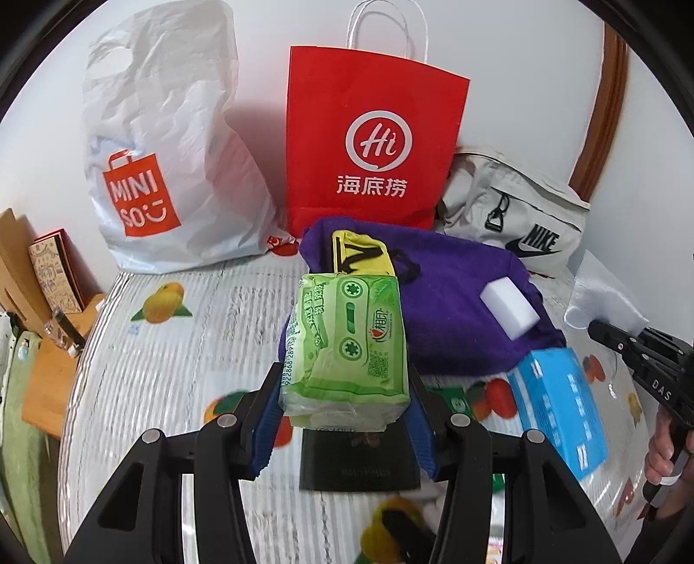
Looking from the camera, where would a wedge on the green tissue pack @ x=345, y=361 stop it from drifting sideways into the blue pack @ x=553, y=396, right or left? -> Right.
Looking through the back of a transparency of this image, is the green tissue pack @ x=345, y=361 on the left or right of the blue pack @ x=553, y=396? -> Right.
